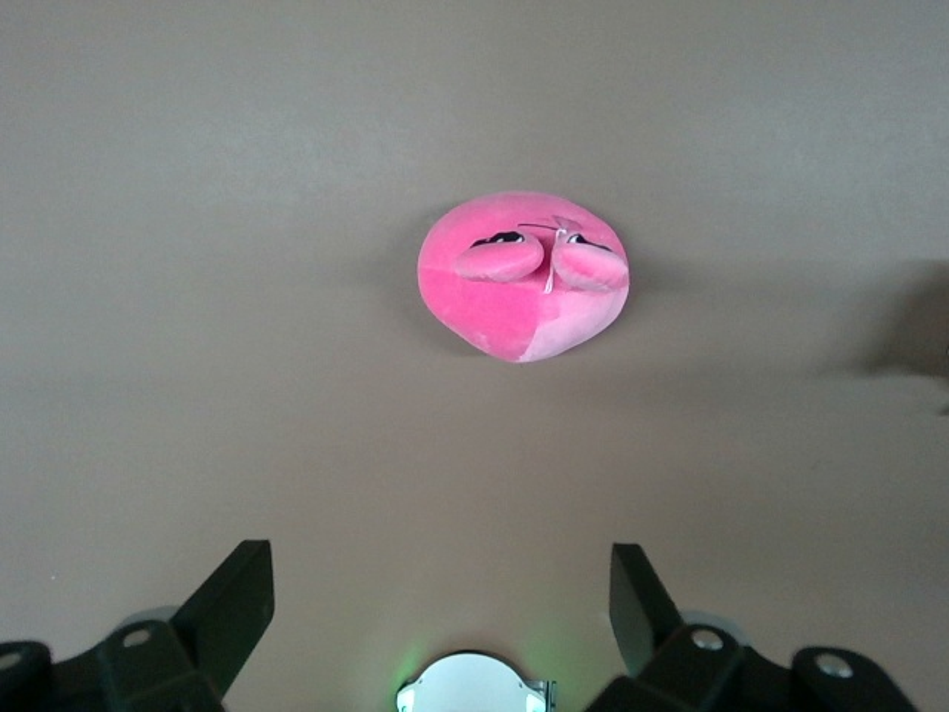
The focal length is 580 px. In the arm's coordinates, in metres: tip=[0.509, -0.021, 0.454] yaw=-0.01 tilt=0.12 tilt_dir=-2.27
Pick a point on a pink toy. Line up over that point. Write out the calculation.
Pink toy: pixel (522, 270)
Going straight down, the gripper lands at: (500, 349)
Gap right in the picture ≈ 0.023 m
Gap up in the picture ≈ 0.081 m
Picture right, in the arm's axes = (cos(yaw), sin(yaw)) = (cos(-0.01), sin(-0.01)) = (1.000, -0.010)
Picture up, in the arm's axes = (-sin(yaw), cos(yaw)) = (0.010, 1.000)
Move = gap right × picture right + gap up × picture up = 0.023 × (1.000, -0.010) + 0.081 × (0.010, 1.000) = (0.024, 0.081) m
New position = tip + move = (0.509, -0.021) + (0.024, 0.081) = (0.533, 0.060) m
Length of the move = √(0.024² + 0.081²) = 0.084 m
Lined up already (within 0.02 m)? 0.084 ≥ 0.02, so no
